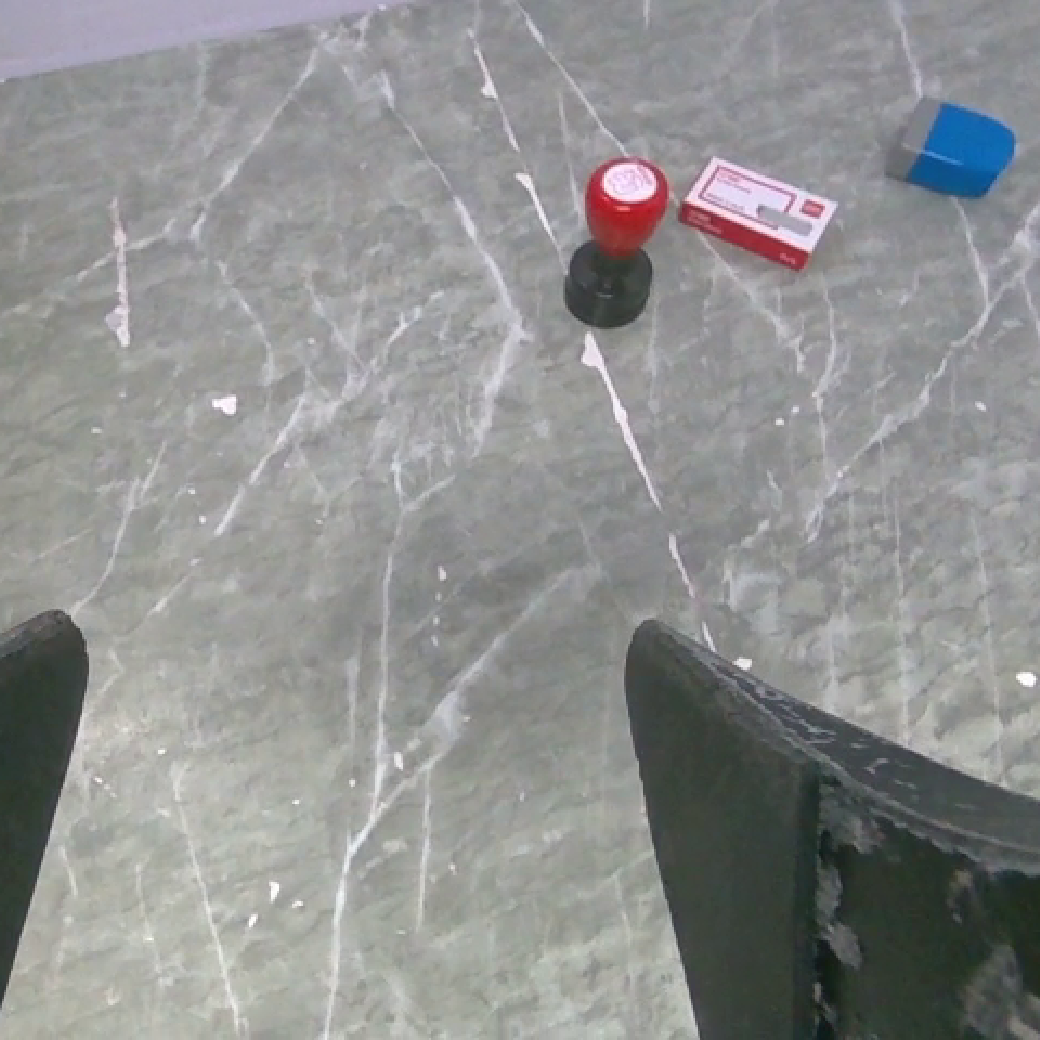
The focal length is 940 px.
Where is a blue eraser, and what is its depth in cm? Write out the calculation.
Pixel: (956, 146)
Opposite edges: (902, 133), (1003, 167)
Span in the image = sqrt((1003 - 902)^2 + (167 - 133)^2) = 107 px
Physical span ≈ 5.1 cm
Depth = focal length * physical span / span in the image = 940 * 5.1 / 107 = 44.8 cm
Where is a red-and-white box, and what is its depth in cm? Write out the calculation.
Pixel: (746, 206)
Opposite edges: (694, 185), (820, 238)
Span in the image = sqrt((820 - 694)^2 + (238 - 185)^2) = 137 px
Physical span ≈ 6.7 cm
Depth = focal length * physical span / span in the image = 940 * 6.7 / 137 = 46.0 cm
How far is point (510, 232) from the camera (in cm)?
48.9
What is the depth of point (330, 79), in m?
0.55
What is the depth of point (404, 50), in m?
0.56
